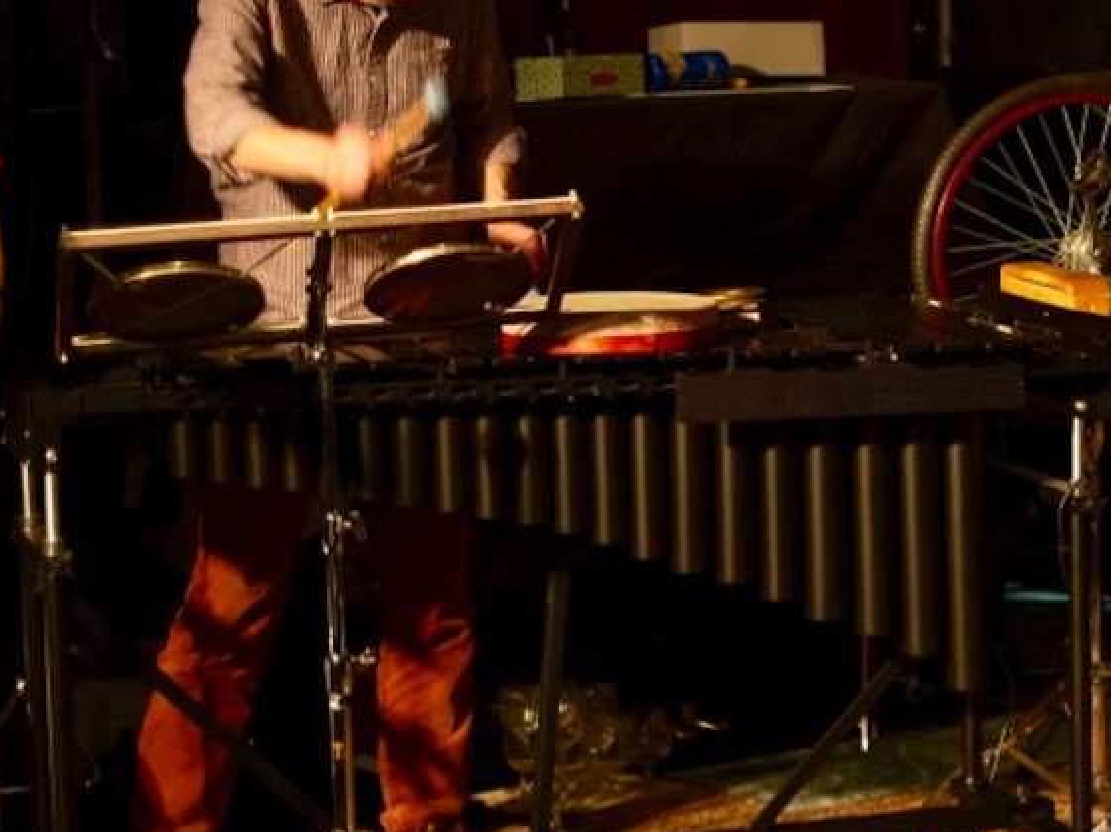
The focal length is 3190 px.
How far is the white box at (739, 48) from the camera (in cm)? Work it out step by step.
Edges: (647, 48), (826, 48)
Actual span ≈ 36.6 cm
Span in pixels = 826 - 647 = 179 px
Depth = focal length · actual span / span in pixels = 3190 · 36.6 / 179 = 652.3 cm
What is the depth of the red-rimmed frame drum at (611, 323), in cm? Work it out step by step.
Edges: (502, 324), (721, 323)
Actual span ≈ 31.8 cm
Span in pixels = √((721 - 502)² + (324 - 323)²) = 219 px
Depth = focal length · actual span / span in pixels = 3190 · 31.8 / 219 = 463.2 cm
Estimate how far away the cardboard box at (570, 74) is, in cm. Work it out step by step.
Edges: (513, 79), (646, 72)
Actual span ≈ 25.6 cm
Span in pixels = √((646 - 513)² + (79 - 72)²) = 133 px
Depth = focal length · actual span / span in pixels = 3190 · 25.6 / 133 = 614.0 cm
